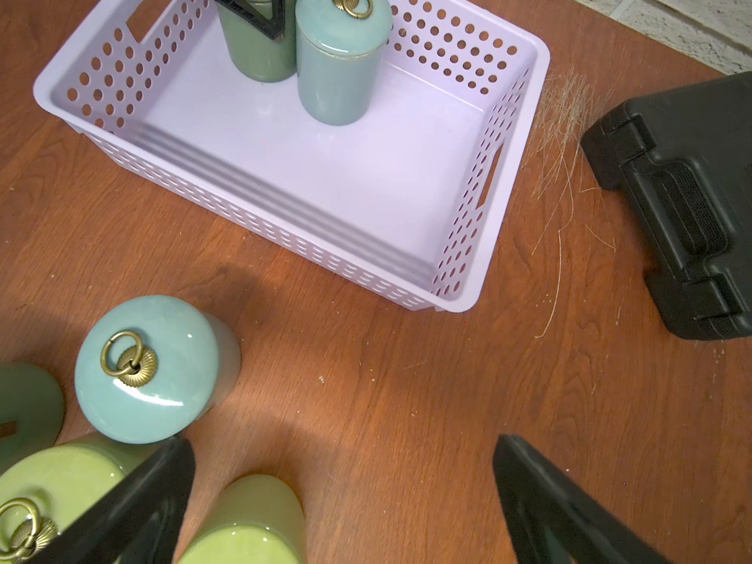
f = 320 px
Q1. Rotating the image by a half turn, which half holds the black case near <699, 149>, left or right?
A1. left

Q2. Would shifting the gripper slightly rightward, as seen by the camera, bring it nearer to the grey-green tea canister near <261, 55>?
A2. no

Q3. Which way should the gripper drift, right or left, to steer clear of the black case near <699, 149>?
A3. left

